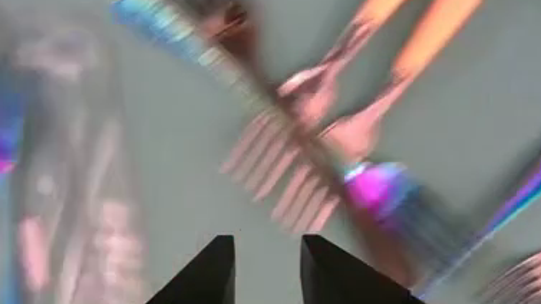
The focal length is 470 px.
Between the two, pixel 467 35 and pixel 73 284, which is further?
pixel 73 284

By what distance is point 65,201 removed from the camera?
228mm

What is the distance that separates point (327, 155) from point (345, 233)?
4.2 cm

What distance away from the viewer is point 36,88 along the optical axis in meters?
0.213

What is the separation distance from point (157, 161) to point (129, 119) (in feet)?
0.079

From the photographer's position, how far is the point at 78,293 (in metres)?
0.242

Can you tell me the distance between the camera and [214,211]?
0.758ft

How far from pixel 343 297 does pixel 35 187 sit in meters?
0.200

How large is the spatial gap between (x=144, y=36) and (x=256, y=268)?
0.419ft

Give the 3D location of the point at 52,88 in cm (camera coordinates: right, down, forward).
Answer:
(-10.4, -3.1, 21.3)

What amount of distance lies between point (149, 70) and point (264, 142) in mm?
63

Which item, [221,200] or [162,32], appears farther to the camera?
[221,200]

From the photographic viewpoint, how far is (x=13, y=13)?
8.03 inches

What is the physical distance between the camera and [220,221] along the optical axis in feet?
0.763

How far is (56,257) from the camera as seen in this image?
0.776 ft

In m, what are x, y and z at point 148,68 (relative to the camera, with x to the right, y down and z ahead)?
(-0.056, -0.039, 0.212)

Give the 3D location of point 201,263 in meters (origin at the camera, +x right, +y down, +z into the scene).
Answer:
(-0.013, 0.021, 0.085)

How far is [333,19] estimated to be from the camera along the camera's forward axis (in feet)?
0.678

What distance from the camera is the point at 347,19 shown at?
8.14 inches

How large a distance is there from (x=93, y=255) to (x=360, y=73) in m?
0.163

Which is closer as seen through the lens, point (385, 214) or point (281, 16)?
point (281, 16)
